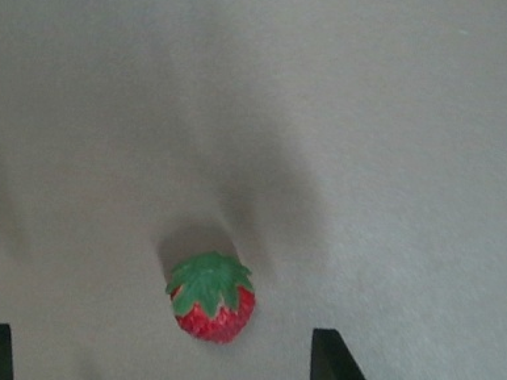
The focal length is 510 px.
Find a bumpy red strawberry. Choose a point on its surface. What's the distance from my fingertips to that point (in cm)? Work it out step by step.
Where the fingertips would meet: pixel (162, 357), depth ~ 16.4 cm
Bumpy red strawberry: pixel (209, 289), depth ~ 17.8 cm
Forward = object depth - fingertip depth = 17.8 - 16.4 = 1.4 cm
Right of the fingertips ~ 1.6 cm
Down from the fingertips ~ -1.9 cm
Straight-line distance = sqrt(forward**2 + right**2 + down**2) = sqrt(1.4**2 + 1.6**2 + (-1.9)**2) = 2.9 cm
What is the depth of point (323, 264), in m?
0.193
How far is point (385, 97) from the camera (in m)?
0.184
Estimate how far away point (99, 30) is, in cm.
19.2
